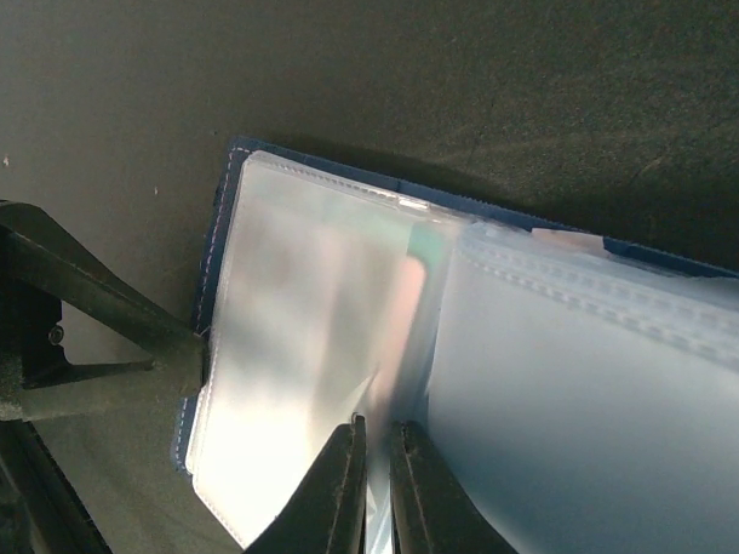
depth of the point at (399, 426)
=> It's roughly 3.5 inches from the lens.
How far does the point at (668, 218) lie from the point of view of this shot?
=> 2.9 inches.
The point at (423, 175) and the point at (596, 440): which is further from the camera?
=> The point at (423, 175).
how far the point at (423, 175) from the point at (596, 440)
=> Close to 2.3 inches.
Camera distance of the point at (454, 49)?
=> The camera is 3.8 inches from the point at (454, 49).
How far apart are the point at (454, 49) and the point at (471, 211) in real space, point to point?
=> The distance is about 1.3 inches.
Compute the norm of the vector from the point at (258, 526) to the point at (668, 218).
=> Roughly 4.4 inches in a straight line.
